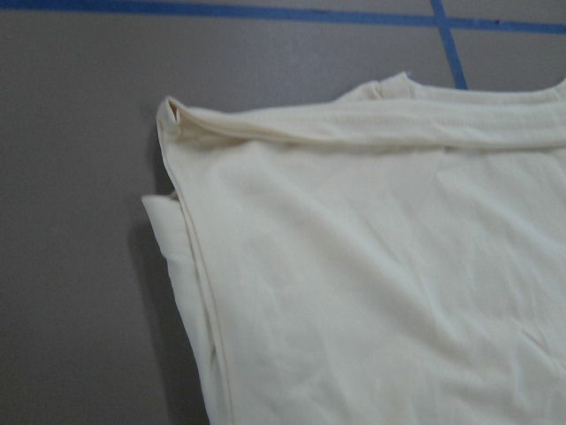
In camera coordinates, the surface at (69, 188) has a depth of 8 inches.
Measured from the camera, the surface at (202, 234) is 8 inches away.
From the lens, the surface at (211, 130) is about 9 inches away.
Looking through the camera, the surface at (38, 216) is about 8 inches away.
Judging by eye, the surface at (50, 64) is 9 inches from the camera.
The depth of the surface at (60, 258) is 8 inches.
Seen from the camera, the surface at (302, 346) lies at a depth of 8 inches.
